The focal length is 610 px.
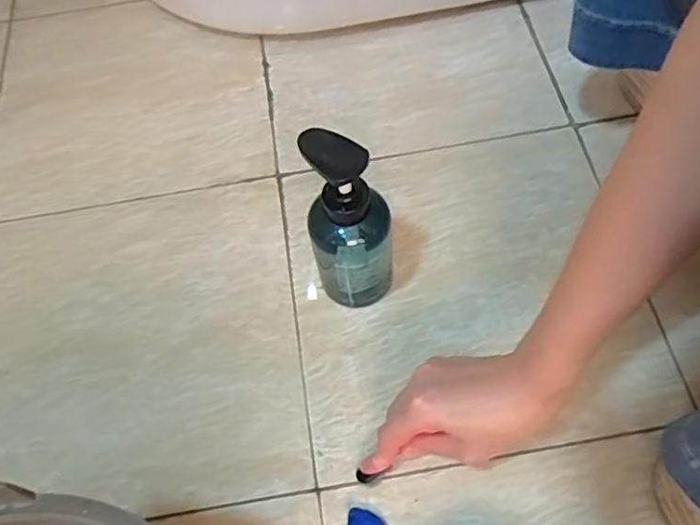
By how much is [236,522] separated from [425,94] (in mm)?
446

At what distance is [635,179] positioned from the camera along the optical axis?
33.9 cm

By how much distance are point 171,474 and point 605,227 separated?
364 mm

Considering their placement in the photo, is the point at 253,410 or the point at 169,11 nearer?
the point at 253,410

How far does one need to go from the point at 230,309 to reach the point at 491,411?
251mm

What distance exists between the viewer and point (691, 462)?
0.315 metres

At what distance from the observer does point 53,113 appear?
669 millimetres

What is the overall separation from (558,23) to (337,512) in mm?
553

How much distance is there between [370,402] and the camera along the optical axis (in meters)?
0.497

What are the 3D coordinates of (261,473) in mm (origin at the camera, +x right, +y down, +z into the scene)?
(-69, 164, 477)

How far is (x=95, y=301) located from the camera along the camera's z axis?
557 mm

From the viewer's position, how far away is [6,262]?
58.1 cm

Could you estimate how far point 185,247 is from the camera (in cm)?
57.7

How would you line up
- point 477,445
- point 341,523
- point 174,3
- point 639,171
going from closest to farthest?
point 639,171 → point 477,445 → point 341,523 → point 174,3

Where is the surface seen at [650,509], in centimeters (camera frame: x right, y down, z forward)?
(21.7, 17.9, 44.4)

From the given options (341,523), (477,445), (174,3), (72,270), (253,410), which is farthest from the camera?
(174,3)

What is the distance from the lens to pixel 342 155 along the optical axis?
0.408 metres

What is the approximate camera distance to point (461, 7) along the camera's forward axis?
687mm

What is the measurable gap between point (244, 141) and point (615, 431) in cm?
43.5

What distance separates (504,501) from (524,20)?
50.3 centimetres

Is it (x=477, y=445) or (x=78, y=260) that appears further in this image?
(x=78, y=260)

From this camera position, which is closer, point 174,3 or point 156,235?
point 156,235

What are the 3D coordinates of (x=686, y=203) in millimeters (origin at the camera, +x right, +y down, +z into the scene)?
(183, -32, 334)
